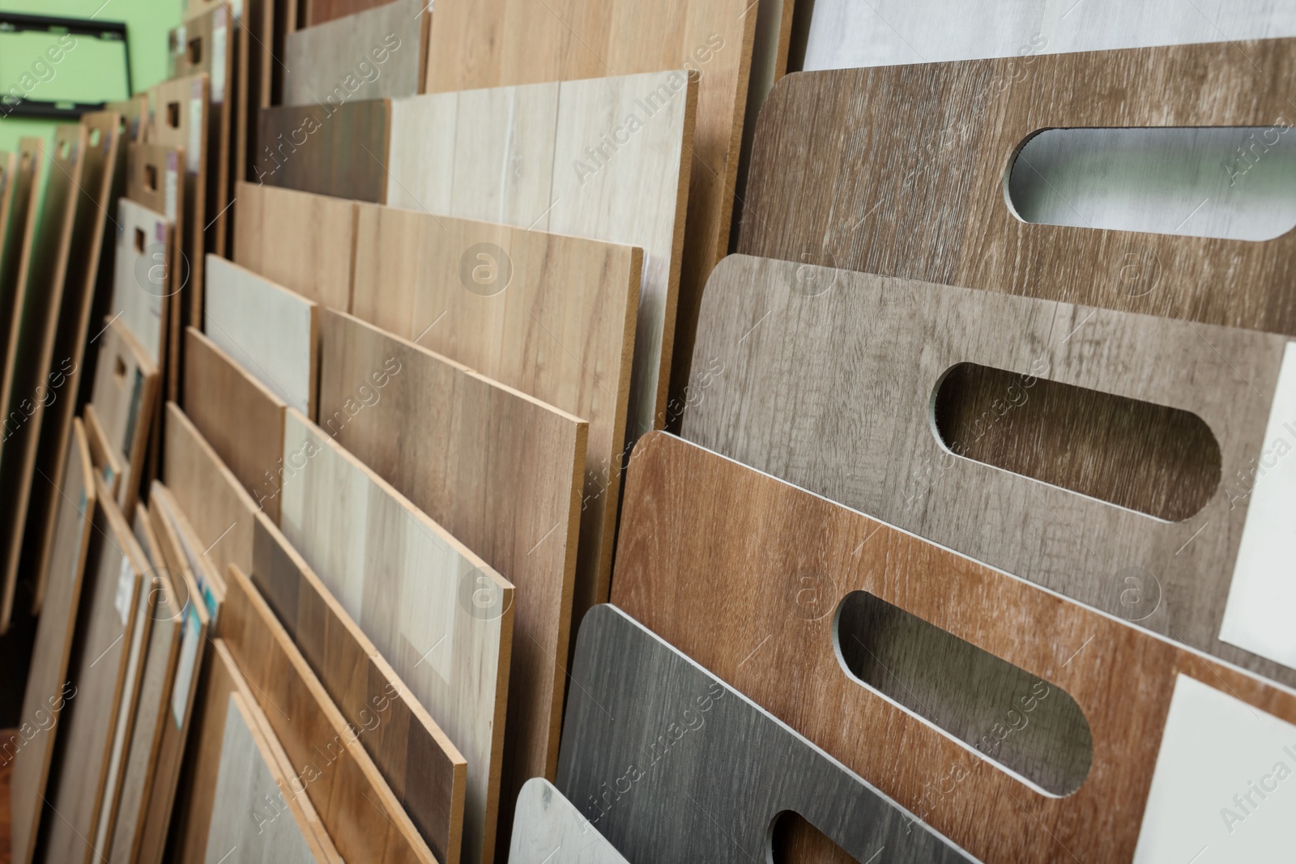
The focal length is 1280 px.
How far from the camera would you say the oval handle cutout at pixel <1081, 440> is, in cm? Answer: Looking through the camera, the oval handle cutout at pixel <1081, 440> is about 45.9 cm away.
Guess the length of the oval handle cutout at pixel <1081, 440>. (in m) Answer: The longest measurement of the oval handle cutout at pixel <1081, 440> is around 0.106 m.
